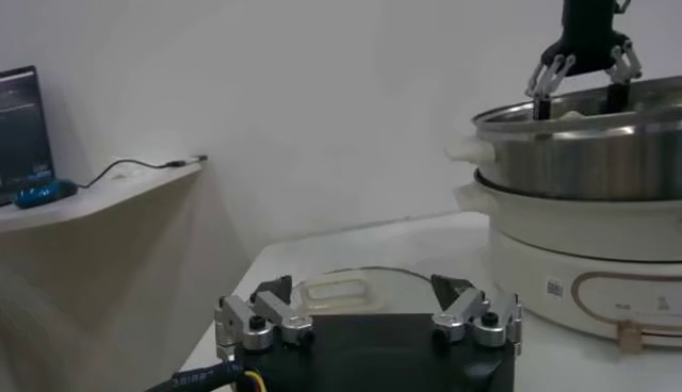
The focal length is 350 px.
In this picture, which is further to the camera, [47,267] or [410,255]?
[47,267]

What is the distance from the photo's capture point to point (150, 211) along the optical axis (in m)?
0.793

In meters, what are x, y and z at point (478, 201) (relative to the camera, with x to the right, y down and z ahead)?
(0.156, 0.003, 0.406)

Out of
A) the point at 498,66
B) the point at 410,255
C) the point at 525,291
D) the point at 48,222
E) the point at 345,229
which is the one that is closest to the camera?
the point at 525,291

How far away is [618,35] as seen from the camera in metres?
0.407

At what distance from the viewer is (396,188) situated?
74.7 centimetres

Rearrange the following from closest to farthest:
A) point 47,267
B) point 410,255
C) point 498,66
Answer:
point 410,255 < point 498,66 < point 47,267

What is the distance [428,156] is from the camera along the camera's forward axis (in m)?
0.724

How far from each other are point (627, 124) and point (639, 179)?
4.5 centimetres

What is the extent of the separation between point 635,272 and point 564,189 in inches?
3.53

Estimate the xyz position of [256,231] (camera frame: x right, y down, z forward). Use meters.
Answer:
(-0.199, 0.073, 0.793)

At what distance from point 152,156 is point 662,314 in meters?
0.850

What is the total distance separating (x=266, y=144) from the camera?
0.736 meters

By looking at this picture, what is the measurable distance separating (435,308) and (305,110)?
0.461m

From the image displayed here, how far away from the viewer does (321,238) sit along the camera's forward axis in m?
0.759

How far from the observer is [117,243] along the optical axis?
81.9cm

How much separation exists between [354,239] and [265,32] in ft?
1.450

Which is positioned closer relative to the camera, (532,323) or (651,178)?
(651,178)

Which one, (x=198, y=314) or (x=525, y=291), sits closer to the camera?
(x=525, y=291)

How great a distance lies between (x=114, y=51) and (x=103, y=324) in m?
0.661

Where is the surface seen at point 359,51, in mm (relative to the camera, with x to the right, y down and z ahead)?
(29, -285, 676)

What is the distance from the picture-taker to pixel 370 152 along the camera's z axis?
28.70 inches

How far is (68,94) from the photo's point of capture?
732 mm
